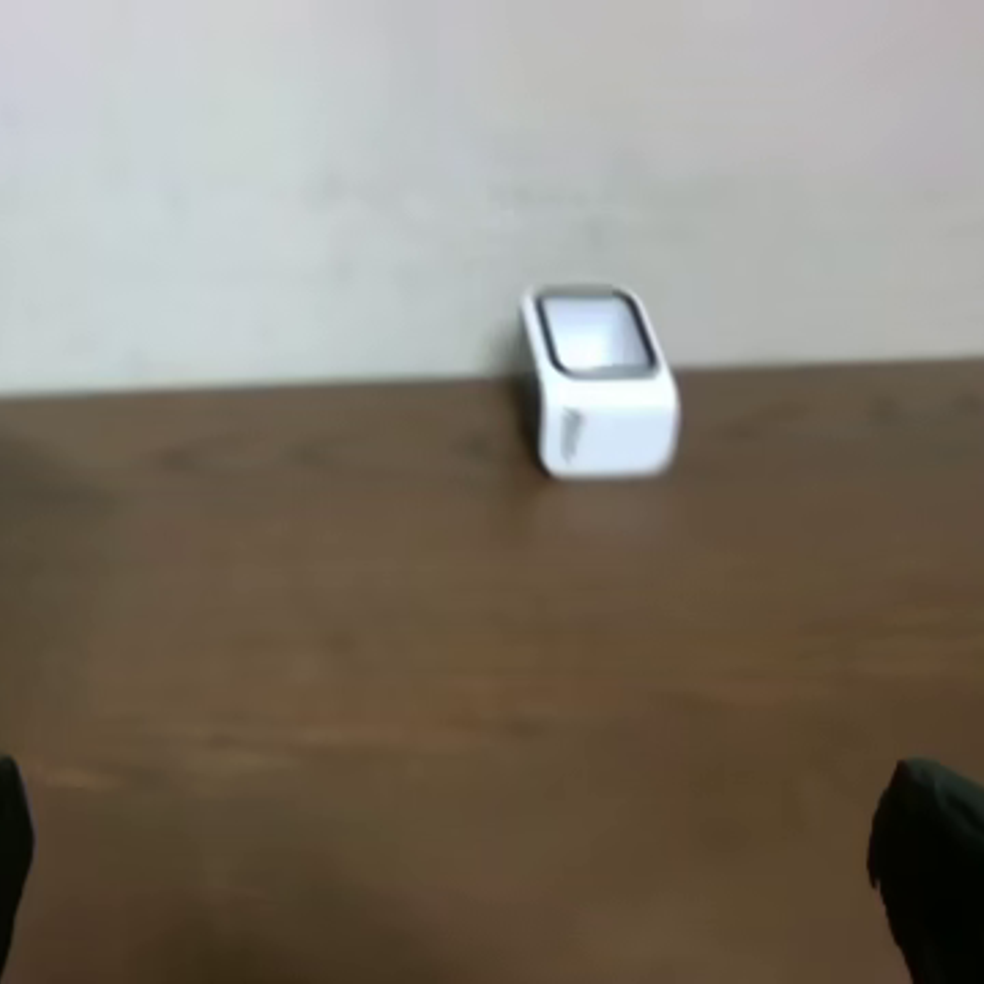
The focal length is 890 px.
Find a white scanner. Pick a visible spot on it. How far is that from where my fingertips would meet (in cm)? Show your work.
Where the fingertips would meet: at (438, 807), depth ~ 9.5 cm
White scanner: at (597, 384), depth ~ 54.1 cm
Forward = object depth - fingertip depth = 54.1 - 9.5 = 44.6 cm
Right of the fingertips ~ 9.2 cm
Down from the fingertips ~ -10.0 cm
Distance = sqrt(forward**2 + right**2 + down**2) = sqrt(44.6**2 + 9.2**2 + (-10.0)**2) = 46.6 cm
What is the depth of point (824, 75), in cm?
60.6
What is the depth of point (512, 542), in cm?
51.2
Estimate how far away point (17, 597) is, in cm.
44.7
